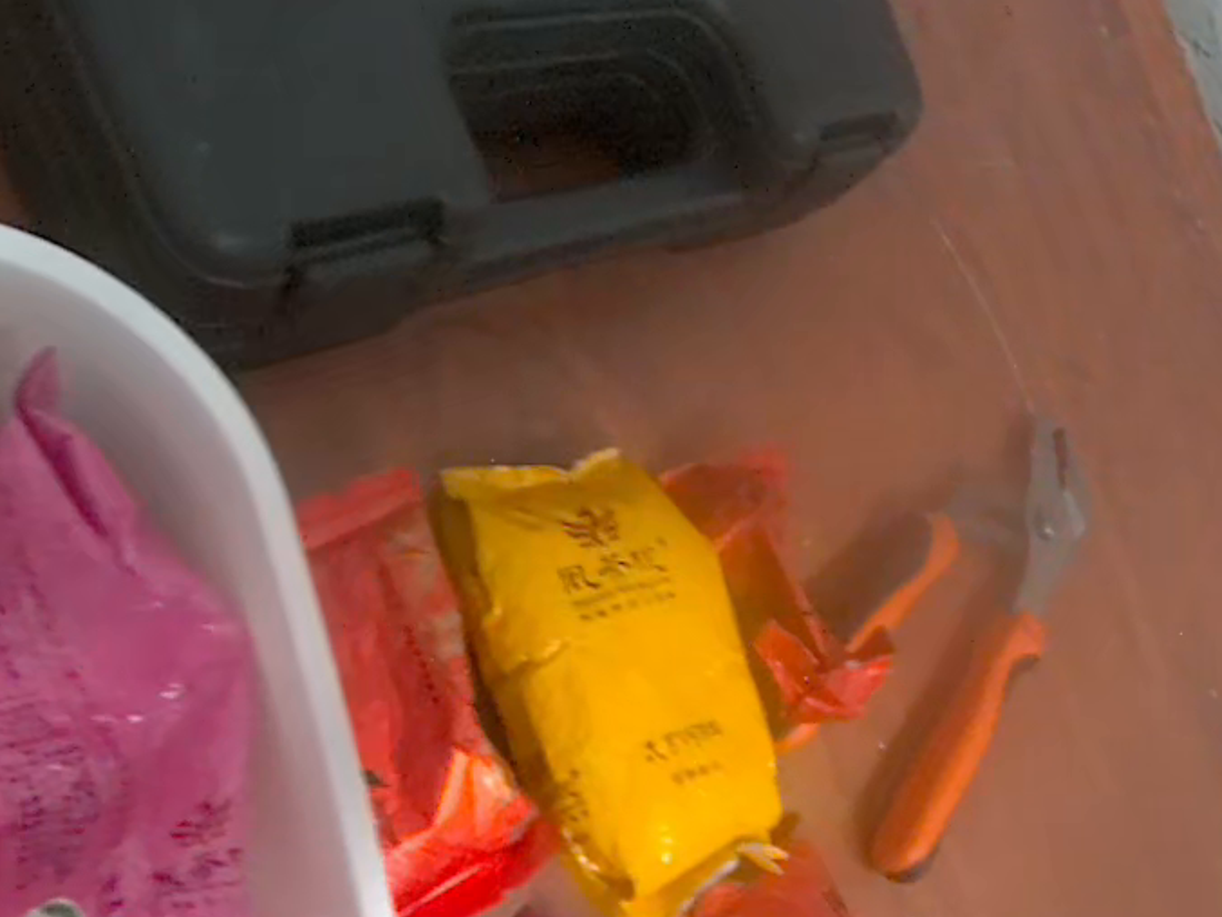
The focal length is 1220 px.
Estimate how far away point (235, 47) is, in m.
0.218
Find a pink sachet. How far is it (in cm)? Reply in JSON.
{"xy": [65, 755], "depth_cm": 20.1}
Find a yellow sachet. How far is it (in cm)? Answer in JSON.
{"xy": [595, 595], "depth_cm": 28.0}
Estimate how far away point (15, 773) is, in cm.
20.1
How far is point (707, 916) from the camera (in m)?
0.290
